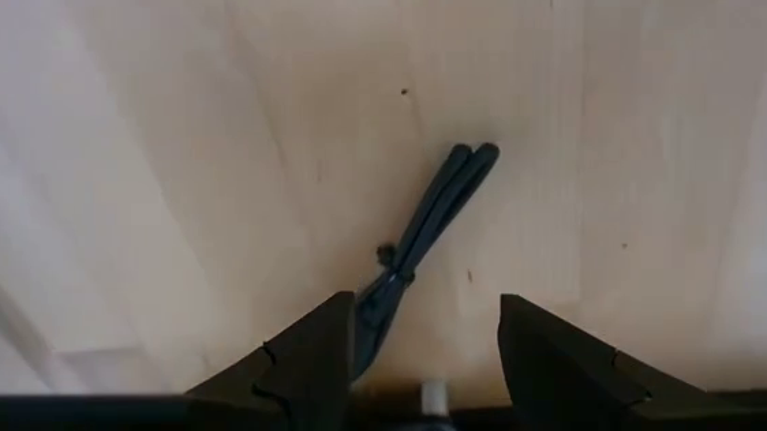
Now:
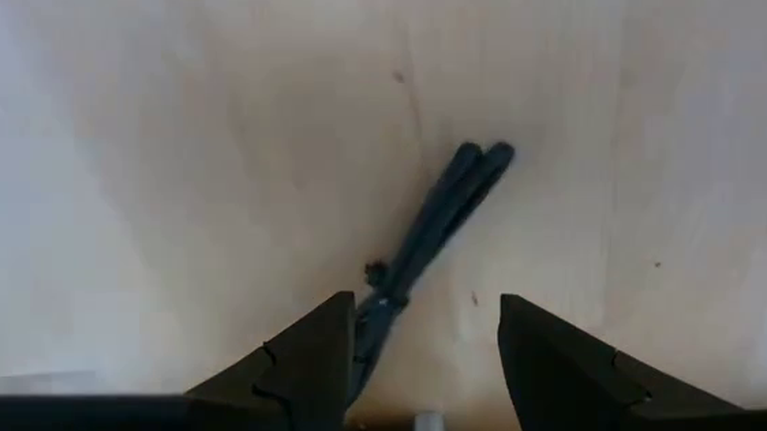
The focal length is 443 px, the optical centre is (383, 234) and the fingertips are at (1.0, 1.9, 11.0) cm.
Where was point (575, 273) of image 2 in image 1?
[555, 254]
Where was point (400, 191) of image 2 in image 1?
[404, 184]
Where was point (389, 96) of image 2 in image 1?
[395, 104]
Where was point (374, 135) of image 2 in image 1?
[383, 136]
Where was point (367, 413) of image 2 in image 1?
[379, 380]
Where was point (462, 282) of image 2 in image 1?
[459, 261]
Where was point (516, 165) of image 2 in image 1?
[501, 163]
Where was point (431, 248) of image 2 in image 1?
[432, 233]
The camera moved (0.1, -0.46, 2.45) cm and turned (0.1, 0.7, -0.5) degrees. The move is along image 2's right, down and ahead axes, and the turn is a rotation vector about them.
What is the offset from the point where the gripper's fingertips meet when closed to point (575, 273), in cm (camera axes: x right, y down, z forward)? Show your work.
Match in image 1: (555, 254)
Lens distortion: small
With the camera's turn undone = (555, 254) rotated by (-0.1, -0.7, 0.5) degrees = (549, 256)
Disparity in x = 549 - 575 = -26 px
Pixels from centre = 549 - 383 = 166 px
Depth = (focal length · move right - pixels from centre · move ahead) / disparity = (443 · 0.1 - 166 · 2.45) / (-26) = (44.3 - 406.7) / (-26) = -362.4 / (-26) = 13.9 cm
Right of the camera = (x - centre x) · depth / focal length = (575 - 383) · 13.9 / 443 = 6.0 cm
Down from the camera = (y - centre y) · depth / focal length = (273 - 234) · 13.9 / 443 = 1.2 cm
Offset = (right, down, depth) - fingertips = (6.0, 1.2, 13.9) - (1.0, 1.9, 11.0) = (5.0, -0.7, 2.9) cm
If I closed now, would that point be between the fingertips? no
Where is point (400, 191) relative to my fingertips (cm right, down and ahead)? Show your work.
Match in image 1: (404, 184)
Lens distortion: small
With the camera's turn undone = (404, 184) rotated by (-0.1, -0.7, 0.5) degrees = (399, 185)
Disparity in y = 185 - 191 = -6 px, too small to triangulate
Estimated depth ≈ 12.8 cm
Right of the camera = (x - centre x) · depth / focal length = (400 - 383) · 12.8 / 443 = 0.5 cm
Down from the camera = (y - centre y) · depth / focal length = (191 - 234) · 12.8 / 443 = -1.2 cm
Offset = (right, down, depth) - fingertips = (0.5, -1.2, 12.8) - (1.0, 1.9, 11.0) = (-0.5, -3.1, 1.8) cm
If I closed now, would that point be between the fingertips? no
